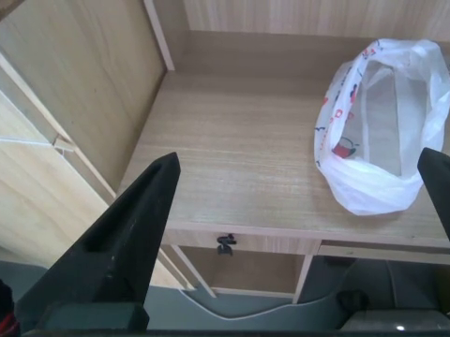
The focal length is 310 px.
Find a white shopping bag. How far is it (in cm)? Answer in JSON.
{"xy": [381, 122], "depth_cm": 53.2}
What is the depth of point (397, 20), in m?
0.630
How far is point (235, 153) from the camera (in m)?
0.498
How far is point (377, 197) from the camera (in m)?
0.397
